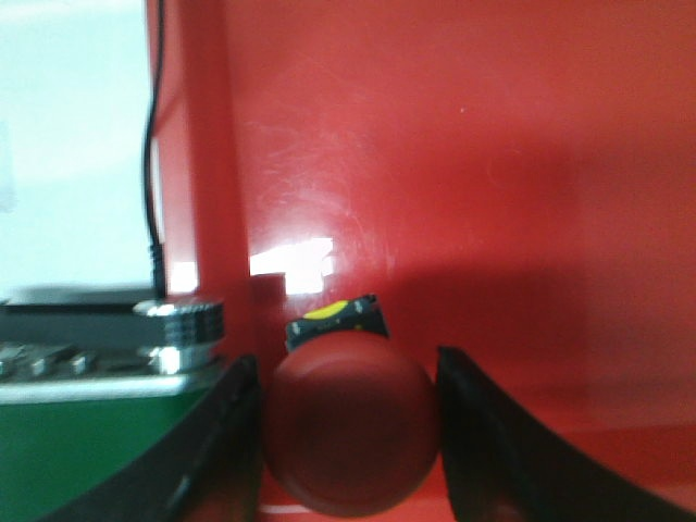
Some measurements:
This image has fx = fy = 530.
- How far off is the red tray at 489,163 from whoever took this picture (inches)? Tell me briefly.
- 8.9 inches from the camera.
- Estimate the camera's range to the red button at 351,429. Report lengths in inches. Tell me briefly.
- Close to 4.0 inches.
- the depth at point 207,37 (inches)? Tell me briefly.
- Roughly 8.7 inches.
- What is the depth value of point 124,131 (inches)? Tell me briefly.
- About 9.3 inches from the camera.
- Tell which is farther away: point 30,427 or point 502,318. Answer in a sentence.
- I think point 502,318.
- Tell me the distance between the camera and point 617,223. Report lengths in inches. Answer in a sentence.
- It's about 8.8 inches away.
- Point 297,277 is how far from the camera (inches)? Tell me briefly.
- Roughly 9.1 inches from the viewpoint.
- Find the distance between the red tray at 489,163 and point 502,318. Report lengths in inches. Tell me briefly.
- Around 2.6 inches, point to point.
